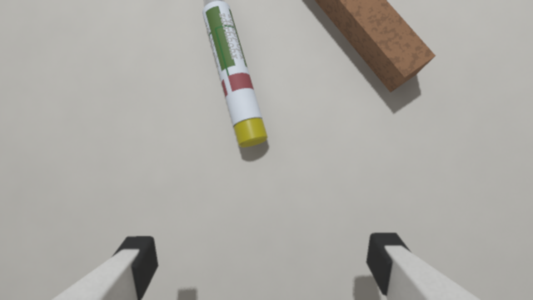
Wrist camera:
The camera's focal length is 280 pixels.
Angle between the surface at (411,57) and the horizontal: 0 degrees
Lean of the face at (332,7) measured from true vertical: 0 degrees
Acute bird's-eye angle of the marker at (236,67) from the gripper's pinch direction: 75 degrees
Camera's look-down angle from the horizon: 79 degrees
